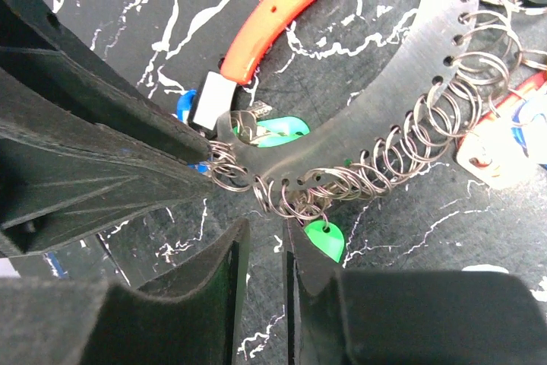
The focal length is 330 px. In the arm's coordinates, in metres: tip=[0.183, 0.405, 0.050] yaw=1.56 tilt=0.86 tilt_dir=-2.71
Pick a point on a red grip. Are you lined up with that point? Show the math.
Red grip: pixel (267, 30)
Spot straight below the gripper: (292, 212)
Error right in the image: about -0.007 m
Error up in the image: about 0.091 m
Image right, in the arm's axes = (cos(yaw), sin(yaw)) = (cos(1.56), sin(1.56)) = (0.011, 1.000)
Image up, in the arm's axes = (-sin(yaw), cos(yaw)) = (-1.000, 0.011)
Move = error right * image right + error up * image up = -0.007 * (0.011, 1.000) + 0.091 * (-1.000, 0.011) = (-0.091, -0.006) m
Target = tip + move = (0.183, 0.405) + (-0.091, -0.006) = (0.092, 0.399) m
Length of the move = sqrt((-0.091)^2 + (-0.006)^2) = 0.091 m
Lined up (within 0.02 m)? 0.091 >= 0.02, so no
